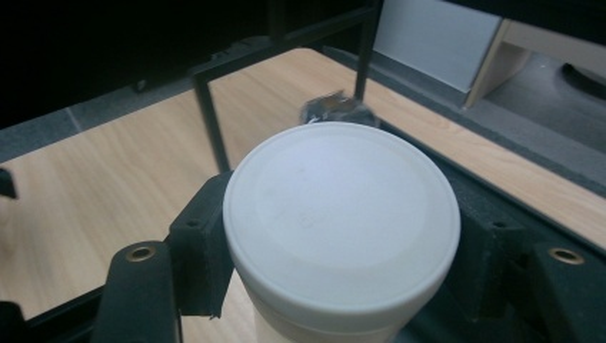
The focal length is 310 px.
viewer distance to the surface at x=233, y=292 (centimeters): 25
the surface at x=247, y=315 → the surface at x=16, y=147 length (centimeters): 152
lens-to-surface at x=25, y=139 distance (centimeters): 129
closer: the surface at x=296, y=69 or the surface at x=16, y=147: surface at x=296, y=69
